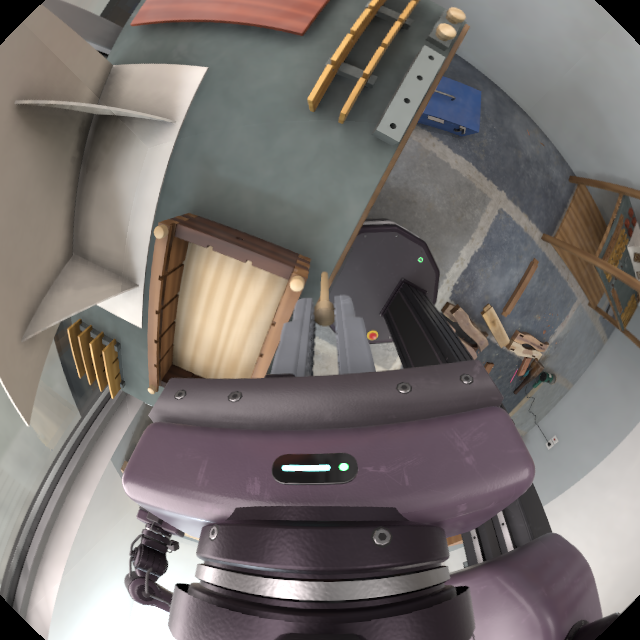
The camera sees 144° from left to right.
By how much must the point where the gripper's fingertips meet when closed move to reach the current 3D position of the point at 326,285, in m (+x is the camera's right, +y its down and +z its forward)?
(0.002, -0.020, 0.029)

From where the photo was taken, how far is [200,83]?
193mm

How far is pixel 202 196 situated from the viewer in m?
0.274

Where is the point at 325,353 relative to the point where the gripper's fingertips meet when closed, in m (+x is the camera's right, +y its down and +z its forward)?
(0.028, 0.197, 1.276)

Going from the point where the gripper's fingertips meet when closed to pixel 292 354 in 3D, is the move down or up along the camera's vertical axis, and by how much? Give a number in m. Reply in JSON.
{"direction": "down", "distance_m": 0.021}

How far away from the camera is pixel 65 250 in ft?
0.854

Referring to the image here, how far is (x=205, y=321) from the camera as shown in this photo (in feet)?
1.162

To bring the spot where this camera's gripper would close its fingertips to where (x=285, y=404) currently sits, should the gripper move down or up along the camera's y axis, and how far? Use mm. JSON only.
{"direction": "down", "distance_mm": 30}

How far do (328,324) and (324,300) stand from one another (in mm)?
20

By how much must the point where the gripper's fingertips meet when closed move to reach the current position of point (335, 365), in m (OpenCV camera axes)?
(0.089, 0.275, 1.320)

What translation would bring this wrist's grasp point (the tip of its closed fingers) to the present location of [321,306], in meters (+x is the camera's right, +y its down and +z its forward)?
(-0.002, -0.002, -0.010)

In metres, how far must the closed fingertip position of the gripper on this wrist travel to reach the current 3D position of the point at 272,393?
0.097

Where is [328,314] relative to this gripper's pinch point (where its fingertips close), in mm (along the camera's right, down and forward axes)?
(2, 3, -11)

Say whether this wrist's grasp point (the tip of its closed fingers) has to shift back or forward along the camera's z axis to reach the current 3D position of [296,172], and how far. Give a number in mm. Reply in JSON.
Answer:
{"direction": "forward", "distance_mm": 99}

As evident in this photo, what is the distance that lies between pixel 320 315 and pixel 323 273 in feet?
0.236

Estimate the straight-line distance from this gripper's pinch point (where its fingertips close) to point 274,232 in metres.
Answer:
0.181

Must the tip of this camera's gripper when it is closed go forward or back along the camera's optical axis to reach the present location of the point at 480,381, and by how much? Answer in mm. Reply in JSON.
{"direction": "back", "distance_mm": 98}

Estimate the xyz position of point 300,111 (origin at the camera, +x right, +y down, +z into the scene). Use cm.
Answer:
(-2.3, -24.1, 22.4)

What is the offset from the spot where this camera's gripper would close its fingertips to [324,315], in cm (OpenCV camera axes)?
(0.0, 0.3, -1.1)
